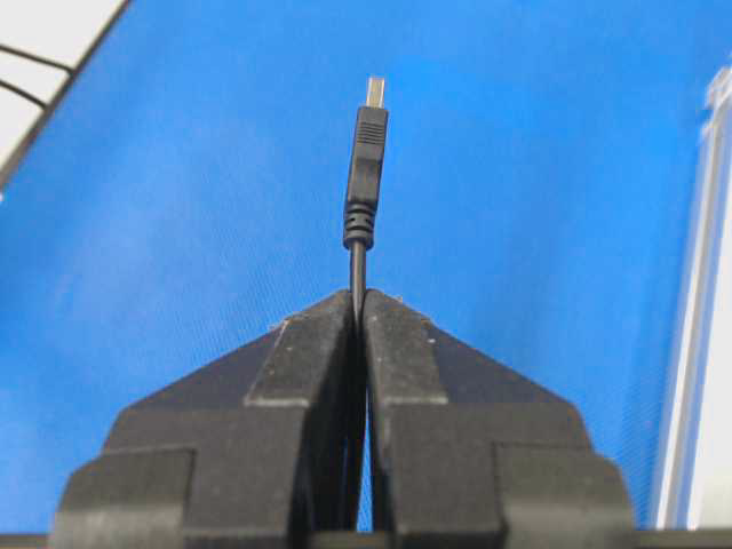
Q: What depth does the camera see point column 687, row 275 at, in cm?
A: 23.6cm
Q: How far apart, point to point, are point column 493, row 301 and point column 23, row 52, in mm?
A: 202mm
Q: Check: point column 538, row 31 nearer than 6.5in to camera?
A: nope
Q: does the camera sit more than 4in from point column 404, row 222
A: yep
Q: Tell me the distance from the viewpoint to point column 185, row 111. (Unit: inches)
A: 10.5in
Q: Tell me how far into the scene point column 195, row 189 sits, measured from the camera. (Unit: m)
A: 0.254m
